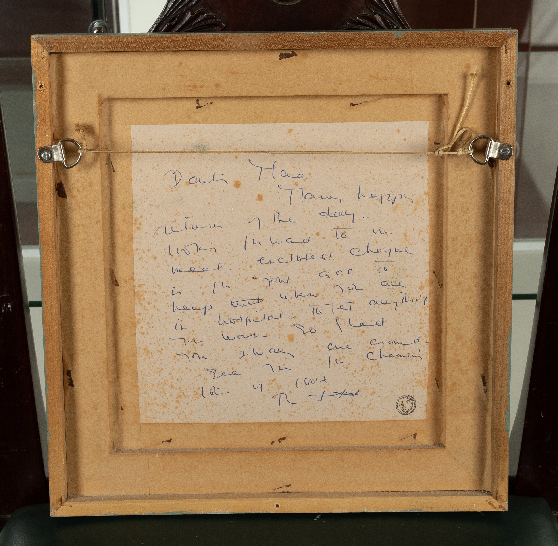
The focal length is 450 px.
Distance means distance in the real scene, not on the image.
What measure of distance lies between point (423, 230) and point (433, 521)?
371 millimetres

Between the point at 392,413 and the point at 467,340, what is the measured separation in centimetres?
13

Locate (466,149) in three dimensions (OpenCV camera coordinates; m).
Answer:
(0.22, -0.15, 0.53)

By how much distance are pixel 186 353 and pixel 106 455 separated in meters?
0.17

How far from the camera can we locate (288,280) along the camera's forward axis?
22.1 inches

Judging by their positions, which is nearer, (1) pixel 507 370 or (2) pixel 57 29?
(1) pixel 507 370

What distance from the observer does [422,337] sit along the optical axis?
1.86ft

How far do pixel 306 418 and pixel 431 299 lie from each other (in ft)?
0.72

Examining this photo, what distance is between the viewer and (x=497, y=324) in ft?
1.82

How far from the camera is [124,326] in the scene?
568 mm

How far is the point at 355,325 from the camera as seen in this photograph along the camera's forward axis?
57 cm

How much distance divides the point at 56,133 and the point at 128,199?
113 millimetres

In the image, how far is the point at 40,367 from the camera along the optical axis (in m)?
0.79

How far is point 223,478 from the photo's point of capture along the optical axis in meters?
0.58

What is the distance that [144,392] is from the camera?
1.87 feet

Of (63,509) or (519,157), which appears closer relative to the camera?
(63,509)

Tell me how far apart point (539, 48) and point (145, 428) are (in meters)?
0.80

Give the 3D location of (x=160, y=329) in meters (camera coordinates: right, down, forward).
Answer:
(-0.15, 0.07, 0.57)

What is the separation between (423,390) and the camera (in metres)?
0.57

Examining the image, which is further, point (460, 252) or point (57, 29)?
point (57, 29)

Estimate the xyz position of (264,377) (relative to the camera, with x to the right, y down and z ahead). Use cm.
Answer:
(-2, 13, 57)
